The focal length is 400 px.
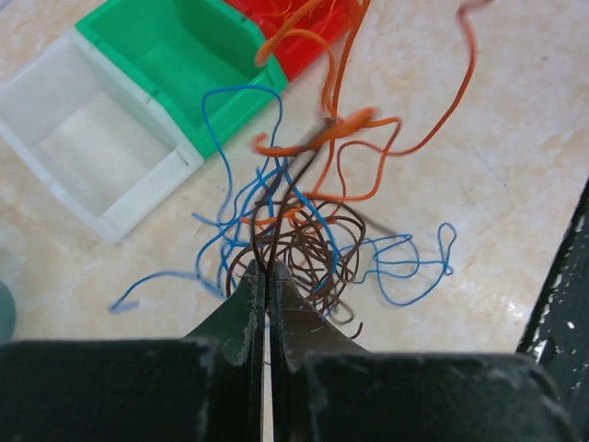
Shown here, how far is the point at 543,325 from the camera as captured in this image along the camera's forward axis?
0.364 m

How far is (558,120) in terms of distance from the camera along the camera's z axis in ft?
1.421

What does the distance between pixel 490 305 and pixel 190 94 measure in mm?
375

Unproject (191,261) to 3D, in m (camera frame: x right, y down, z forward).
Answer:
(-0.101, 0.040, 0.383)

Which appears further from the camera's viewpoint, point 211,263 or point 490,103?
point 490,103

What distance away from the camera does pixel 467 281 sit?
14.88 inches

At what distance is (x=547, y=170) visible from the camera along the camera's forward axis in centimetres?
41.4

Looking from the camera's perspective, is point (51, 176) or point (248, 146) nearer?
point (51, 176)

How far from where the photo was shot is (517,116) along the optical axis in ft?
1.425

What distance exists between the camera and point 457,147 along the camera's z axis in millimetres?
423

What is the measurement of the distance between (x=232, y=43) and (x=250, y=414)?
420 mm

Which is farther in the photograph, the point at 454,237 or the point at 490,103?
the point at 490,103

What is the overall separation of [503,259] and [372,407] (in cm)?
40.3

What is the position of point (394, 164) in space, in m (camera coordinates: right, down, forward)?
(0.102, -0.058, 0.416)

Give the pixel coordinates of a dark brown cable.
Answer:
(277, 241)

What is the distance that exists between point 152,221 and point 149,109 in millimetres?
113

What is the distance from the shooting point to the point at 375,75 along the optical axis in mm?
452

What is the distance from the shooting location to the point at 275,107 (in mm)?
438
